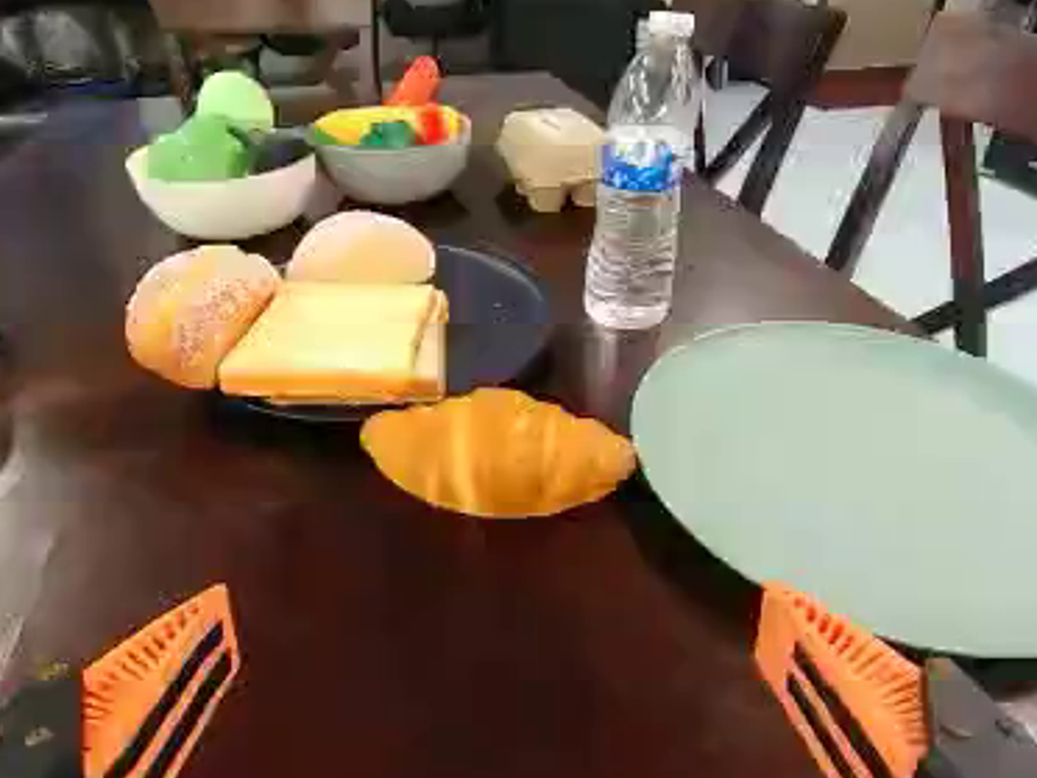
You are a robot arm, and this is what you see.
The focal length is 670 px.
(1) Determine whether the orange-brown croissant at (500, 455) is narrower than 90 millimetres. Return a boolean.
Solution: True
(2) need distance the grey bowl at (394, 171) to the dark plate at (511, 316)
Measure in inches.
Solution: That's roughly 9.4 inches.
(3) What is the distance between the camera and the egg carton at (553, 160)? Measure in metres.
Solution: 0.621 metres.
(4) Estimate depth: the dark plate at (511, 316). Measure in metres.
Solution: About 0.482 metres from the camera.
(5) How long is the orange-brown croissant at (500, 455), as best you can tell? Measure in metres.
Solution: Probably 0.136 metres.
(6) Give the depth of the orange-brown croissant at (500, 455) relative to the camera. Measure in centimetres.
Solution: Depth: 32.0 centimetres.
